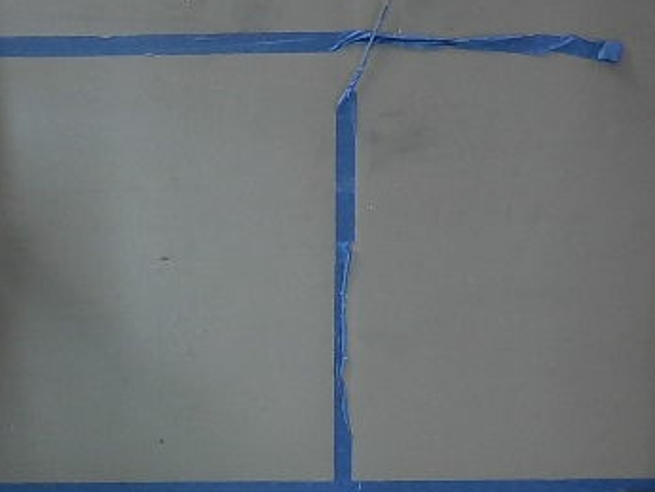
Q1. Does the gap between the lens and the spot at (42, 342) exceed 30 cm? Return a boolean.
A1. true

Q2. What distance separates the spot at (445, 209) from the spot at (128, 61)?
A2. 17.4 cm

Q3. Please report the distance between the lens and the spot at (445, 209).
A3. 44.8 cm

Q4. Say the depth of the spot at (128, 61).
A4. 42.4 cm

